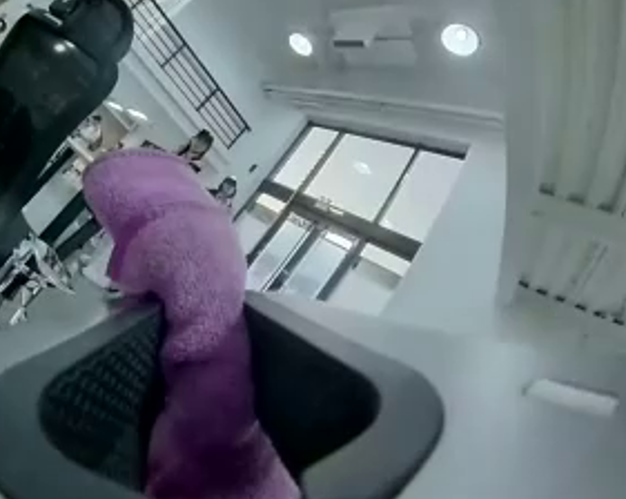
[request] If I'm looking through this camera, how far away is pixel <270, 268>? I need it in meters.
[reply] 5.78
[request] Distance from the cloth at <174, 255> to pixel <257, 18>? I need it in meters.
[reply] 6.96
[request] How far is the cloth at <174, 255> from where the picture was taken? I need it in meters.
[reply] 0.10
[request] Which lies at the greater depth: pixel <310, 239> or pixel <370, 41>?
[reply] pixel <310, 239>
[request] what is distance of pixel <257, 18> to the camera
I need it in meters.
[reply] 5.43
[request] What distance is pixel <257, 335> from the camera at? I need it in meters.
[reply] 0.11
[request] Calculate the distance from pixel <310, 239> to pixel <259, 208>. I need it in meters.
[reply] 1.31
